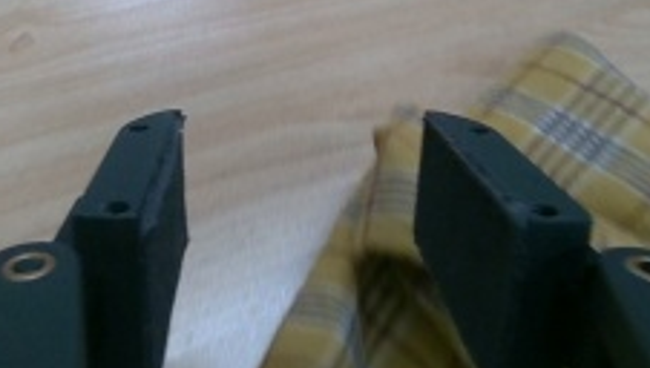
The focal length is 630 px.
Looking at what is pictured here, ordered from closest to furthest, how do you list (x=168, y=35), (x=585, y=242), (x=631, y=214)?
(x=585, y=242) < (x=631, y=214) < (x=168, y=35)

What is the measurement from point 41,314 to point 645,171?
173 millimetres

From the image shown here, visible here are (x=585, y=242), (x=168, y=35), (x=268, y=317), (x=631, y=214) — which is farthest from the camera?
(x=168, y=35)

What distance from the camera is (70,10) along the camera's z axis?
204 mm

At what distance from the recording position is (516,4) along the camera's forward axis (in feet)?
0.771

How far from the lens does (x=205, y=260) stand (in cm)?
16.6

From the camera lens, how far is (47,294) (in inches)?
2.53

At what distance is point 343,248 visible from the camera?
167 mm

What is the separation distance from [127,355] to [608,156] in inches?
6.08

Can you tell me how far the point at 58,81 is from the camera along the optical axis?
188mm

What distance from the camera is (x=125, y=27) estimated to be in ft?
0.669

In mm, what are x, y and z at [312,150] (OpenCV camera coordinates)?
(-4, -10, 189)

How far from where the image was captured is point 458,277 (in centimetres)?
9.2

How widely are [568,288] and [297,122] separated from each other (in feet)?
0.413

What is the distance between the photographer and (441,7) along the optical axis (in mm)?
230

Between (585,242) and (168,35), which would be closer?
(585,242)

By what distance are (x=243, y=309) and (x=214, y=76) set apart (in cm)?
7.8

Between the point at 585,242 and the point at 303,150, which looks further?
the point at 303,150

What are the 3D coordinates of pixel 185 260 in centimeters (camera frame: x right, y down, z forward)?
(-3.7, 2.0, 16.5)

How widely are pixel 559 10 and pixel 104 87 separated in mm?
166

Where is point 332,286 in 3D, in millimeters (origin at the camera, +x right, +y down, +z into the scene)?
(1, 24, 154)

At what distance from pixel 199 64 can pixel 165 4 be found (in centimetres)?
3.1
